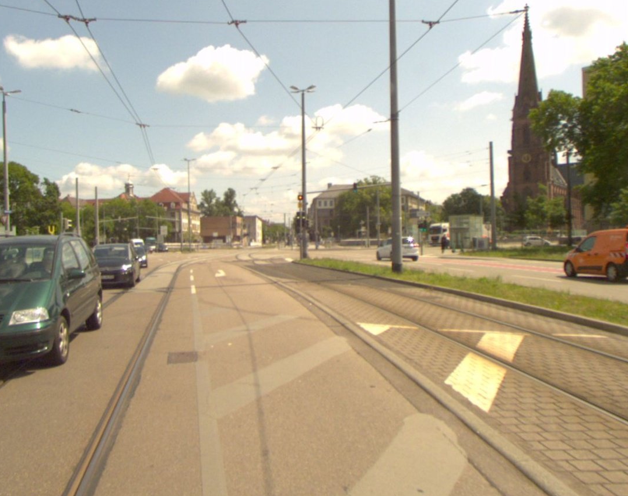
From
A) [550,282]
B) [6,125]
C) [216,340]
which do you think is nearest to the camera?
[216,340]

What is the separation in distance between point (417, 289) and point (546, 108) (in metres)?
45.5

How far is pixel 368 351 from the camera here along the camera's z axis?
7786mm

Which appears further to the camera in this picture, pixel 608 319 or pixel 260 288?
pixel 260 288

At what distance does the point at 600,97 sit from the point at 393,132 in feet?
136

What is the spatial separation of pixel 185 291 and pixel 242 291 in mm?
1952

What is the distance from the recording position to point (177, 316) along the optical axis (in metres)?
11.6

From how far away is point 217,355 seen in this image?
25.2 feet

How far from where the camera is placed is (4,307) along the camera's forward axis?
5.86 meters

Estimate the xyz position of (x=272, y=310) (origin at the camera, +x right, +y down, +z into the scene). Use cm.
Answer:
(-108, 146, 1236)

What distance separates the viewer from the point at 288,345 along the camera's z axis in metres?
8.29

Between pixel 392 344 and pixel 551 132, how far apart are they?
53024 millimetres

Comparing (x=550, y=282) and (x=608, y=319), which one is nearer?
(x=608, y=319)

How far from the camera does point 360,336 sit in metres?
9.19

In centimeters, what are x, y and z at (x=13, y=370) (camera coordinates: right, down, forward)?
(-349, 141, 570)

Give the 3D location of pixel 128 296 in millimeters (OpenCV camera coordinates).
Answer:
(-5948, 1525, 16118)

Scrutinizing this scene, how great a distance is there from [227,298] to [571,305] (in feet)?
27.6

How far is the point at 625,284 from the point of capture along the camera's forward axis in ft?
59.4

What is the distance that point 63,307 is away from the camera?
22.1ft

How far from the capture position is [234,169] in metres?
28.8

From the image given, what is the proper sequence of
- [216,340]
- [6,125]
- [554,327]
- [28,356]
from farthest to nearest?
[6,125] > [554,327] > [216,340] > [28,356]

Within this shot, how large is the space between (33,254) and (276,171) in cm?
2268

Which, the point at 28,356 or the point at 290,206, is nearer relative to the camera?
the point at 28,356
